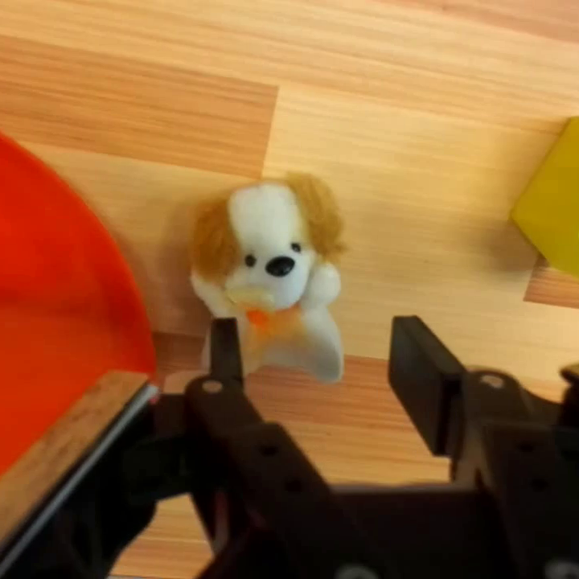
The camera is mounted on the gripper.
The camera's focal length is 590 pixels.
the doll measured width (centimeters): 5
measured depth of the doll (centimeters): 19
the wooden table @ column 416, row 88 camera range (centimeters): 20
